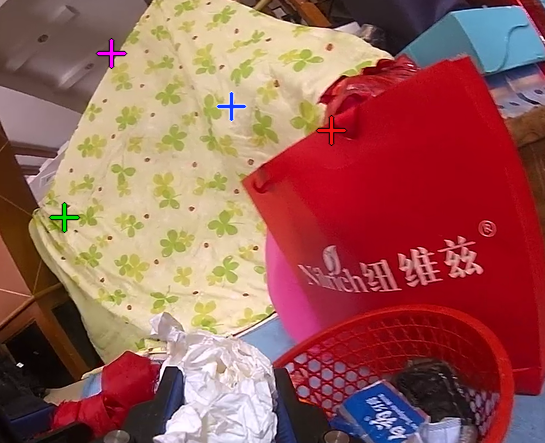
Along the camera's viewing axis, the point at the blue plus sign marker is 34.8 in out.
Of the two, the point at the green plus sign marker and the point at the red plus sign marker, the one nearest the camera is the point at the red plus sign marker.
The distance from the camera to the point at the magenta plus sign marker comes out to 115.0 in.
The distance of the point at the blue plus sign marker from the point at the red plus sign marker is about 26.5 in.
